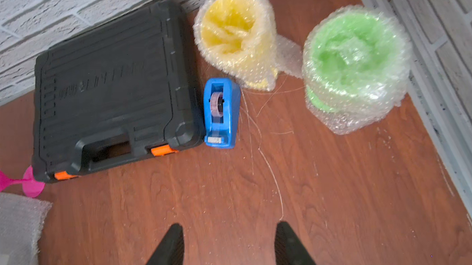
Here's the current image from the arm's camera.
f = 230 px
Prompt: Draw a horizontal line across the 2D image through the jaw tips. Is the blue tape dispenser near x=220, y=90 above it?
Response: yes

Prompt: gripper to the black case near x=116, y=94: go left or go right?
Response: left

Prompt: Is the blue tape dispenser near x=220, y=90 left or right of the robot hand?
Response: left

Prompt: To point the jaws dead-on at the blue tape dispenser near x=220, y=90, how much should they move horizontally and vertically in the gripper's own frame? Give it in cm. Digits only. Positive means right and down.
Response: -2.2, 7.4

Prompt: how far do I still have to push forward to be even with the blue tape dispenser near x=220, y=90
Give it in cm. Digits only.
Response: 32.9

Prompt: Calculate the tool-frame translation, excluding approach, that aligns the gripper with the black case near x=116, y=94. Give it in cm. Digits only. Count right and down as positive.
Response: -22.1, 8.7

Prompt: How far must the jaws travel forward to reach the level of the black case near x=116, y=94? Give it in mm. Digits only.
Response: 336

